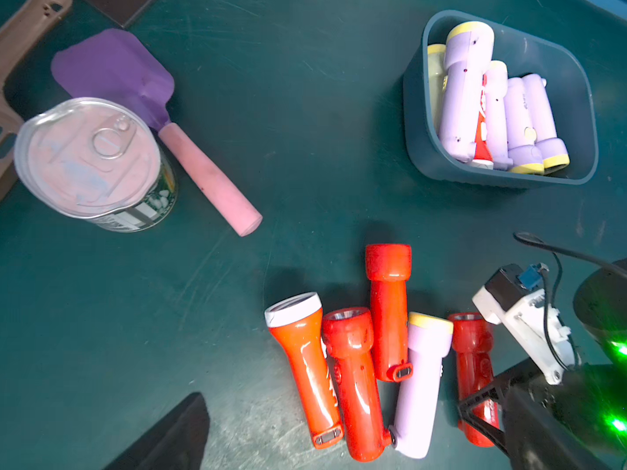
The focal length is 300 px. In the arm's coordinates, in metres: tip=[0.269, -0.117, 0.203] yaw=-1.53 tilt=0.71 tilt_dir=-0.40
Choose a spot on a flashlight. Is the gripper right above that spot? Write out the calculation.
Flashlight: at (293, 317)
Going straight down, the gripper lands at: (289, 322)
Offset right in the picture ≈ 0.003 m
Offset up in the picture ≈ 0.004 m
Picture right, in the arm's axes = (cos(yaw), sin(yaw)) = (cos(-1.53), sin(-1.53)) = (0.041, -0.999)
Picture up, in the arm's axes = (-sin(yaw), cos(yaw)) = (0.999, 0.041)
Move = offset right × picture right + offset up × picture up = 0.003 × (0.041, -0.999) + 0.004 × (0.999, 0.041) = (0.004, -0.003) m
New position = tip + move = (0.269, -0.117) + (0.004, -0.003) = (0.273, -0.120) m
Distance to move = √(0.004² + (-0.003)²) = 0.005 m
Lined up (within 0.02 m)? 0.005 < 0.02, so yes
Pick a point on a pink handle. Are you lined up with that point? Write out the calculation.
Pink handle: at (214, 183)
Going straight down, the gripper lands at: (289, 322)
Offset right in the picture ≈ -0.063 m
Offset up in the picture ≈ 0.106 m
Picture right, in the arm's axes = (cos(yaw), sin(yaw)) = (cos(-1.53), sin(-1.53)) = (0.041, -0.999)
Picture up, in the arm's axes = (-sin(yaw), cos(yaw)) = (0.999, 0.041)
Move = offset right × picture right + offset up × picture up = -0.063 × (0.041, -0.999) + 0.106 × (0.999, 0.041) = (0.103, 0.067) m
New position = tip + move = (0.269, -0.117) + (0.103, 0.067) = (0.372, -0.050) m
Distance to move = √(0.103² + 0.067²) = 0.123 m
Lined up (within 0.02 m)? 0.123 ≥ 0.02, so no
